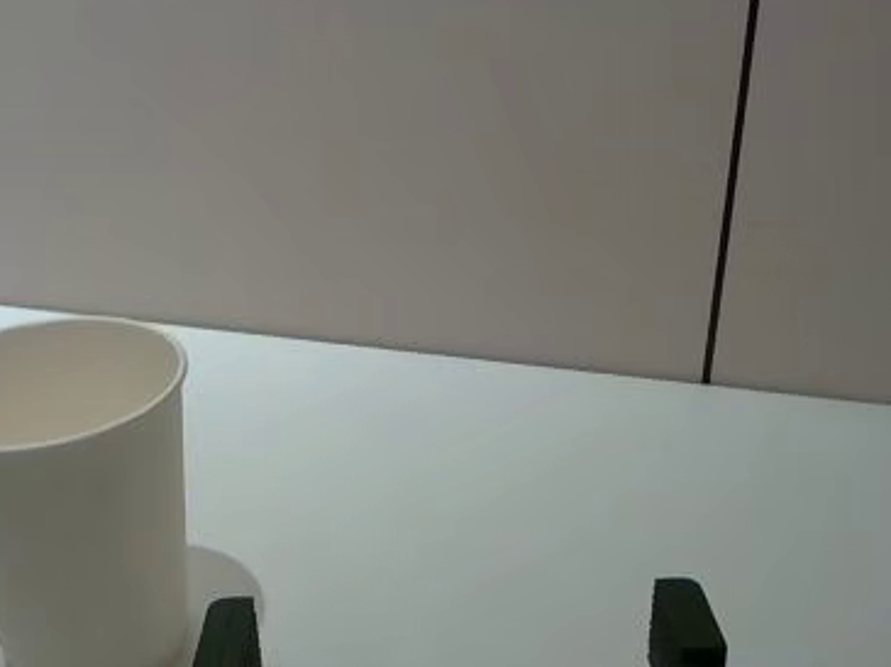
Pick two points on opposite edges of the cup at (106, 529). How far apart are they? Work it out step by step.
Physical span ≈ 13.1 cm
Edge pixels: (8, 327), (171, 664)
Span in the image = √((171 − 8)² + (664 − 327)²) = 374 px
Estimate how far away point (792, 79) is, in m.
0.431
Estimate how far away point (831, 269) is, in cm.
46.9
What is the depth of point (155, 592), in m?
0.321
